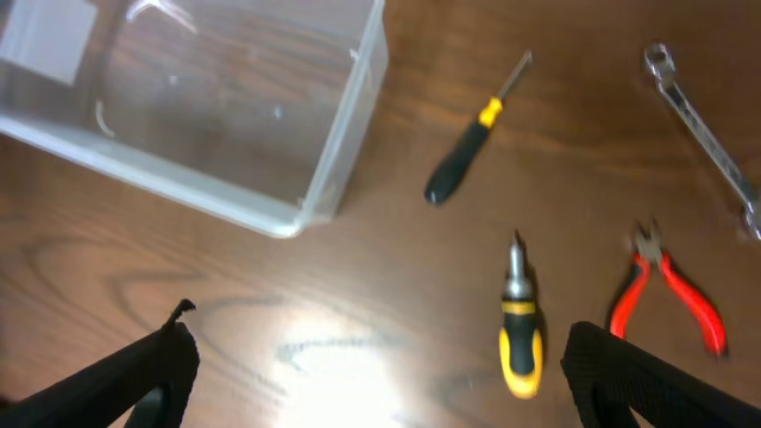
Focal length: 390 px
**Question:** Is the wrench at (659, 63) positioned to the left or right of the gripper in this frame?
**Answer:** right

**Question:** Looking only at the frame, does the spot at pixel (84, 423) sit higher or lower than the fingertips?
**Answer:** lower

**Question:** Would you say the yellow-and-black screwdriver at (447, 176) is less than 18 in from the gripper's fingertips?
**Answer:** yep

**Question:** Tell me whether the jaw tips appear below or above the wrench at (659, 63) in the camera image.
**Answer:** below

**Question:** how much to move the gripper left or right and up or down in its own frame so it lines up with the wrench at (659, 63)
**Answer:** 22.4 cm to the right / 5.3 cm up

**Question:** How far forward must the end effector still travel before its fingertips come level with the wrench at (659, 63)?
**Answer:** 25.7 cm

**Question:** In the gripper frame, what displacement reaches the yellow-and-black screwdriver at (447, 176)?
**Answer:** 5.6 cm to the right / 3.4 cm down / 22.8 cm forward

